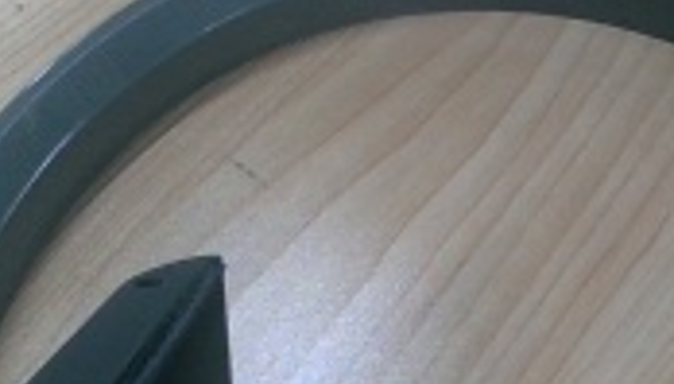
The surface at column 536, row 366 appears at a camera distance of 16.8 centimeters.
When the surface at column 366, row 382 and the surface at column 389, row 157 are compared by camera distance, the farther is the surface at column 389, row 157.
In this image, the depth of the surface at column 94, row 188 is roughly 19.1 centimeters.
The range from the camera to the surface at column 261, row 327 is 17.4 centimeters.
The depth at the surface at column 575, row 95 is 20.2 centimeters.
The picture puts the surface at column 459, row 40 at a depth of 21.1 centimeters.
